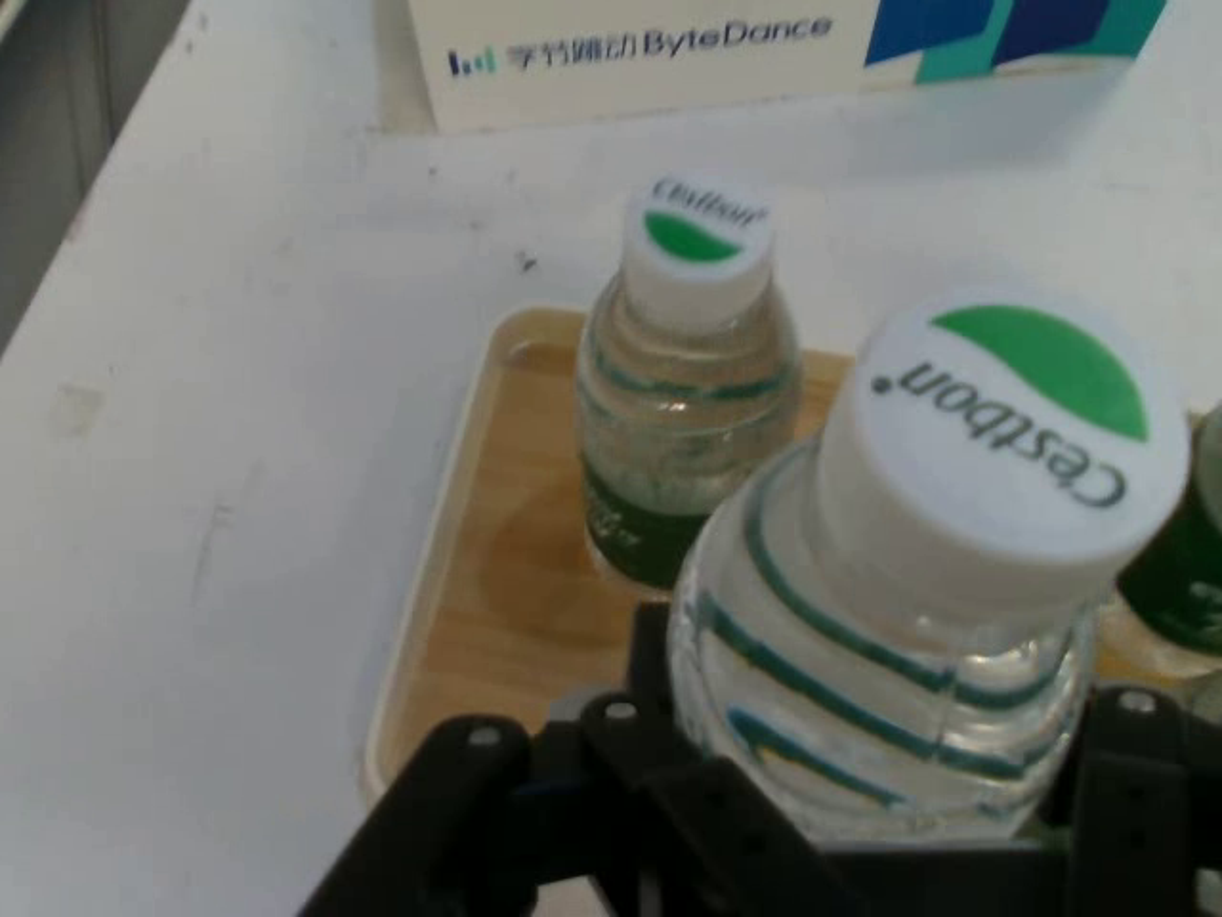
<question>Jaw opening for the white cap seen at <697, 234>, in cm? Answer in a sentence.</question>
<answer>The true width of the white cap seen at <697, 234> is 3.0cm.</answer>
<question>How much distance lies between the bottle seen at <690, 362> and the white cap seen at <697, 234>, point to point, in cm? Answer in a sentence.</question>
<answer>Measured in 3D, the distance from the bottle seen at <690, 362> to the white cap seen at <697, 234> is 3.3cm.</answer>
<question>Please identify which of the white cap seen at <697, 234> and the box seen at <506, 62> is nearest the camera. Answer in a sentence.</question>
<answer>Of the white cap seen at <697, 234> and the box seen at <506, 62>, the camera is closer to the white cap.</answer>
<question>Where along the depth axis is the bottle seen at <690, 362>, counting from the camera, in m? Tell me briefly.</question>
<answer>The bottle seen at <690, 362> is at a depth of 0.257m.</answer>
